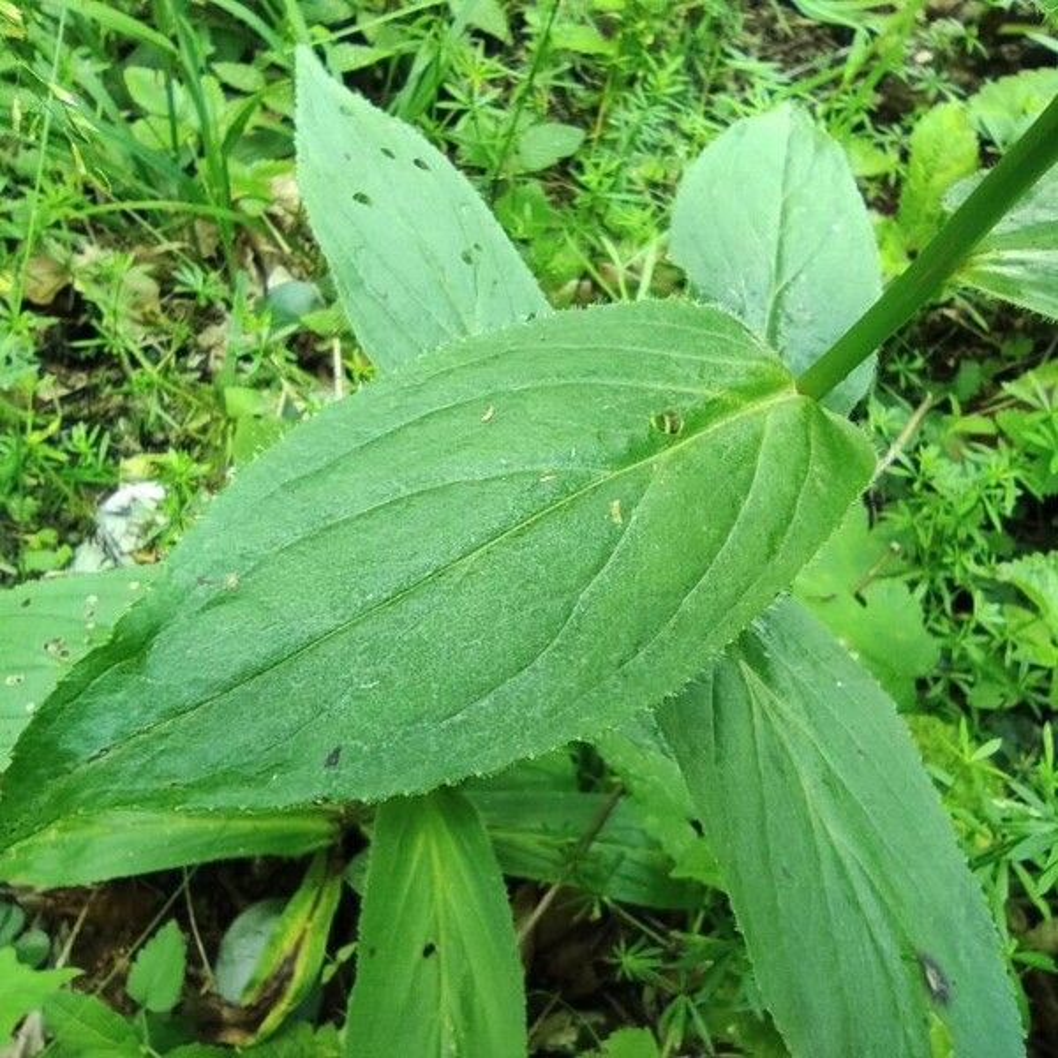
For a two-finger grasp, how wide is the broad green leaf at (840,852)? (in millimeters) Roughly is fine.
50 millimeters.

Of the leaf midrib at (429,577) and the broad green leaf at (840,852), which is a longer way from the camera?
The broad green leaf.

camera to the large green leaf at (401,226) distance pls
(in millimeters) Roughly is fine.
457 millimeters.

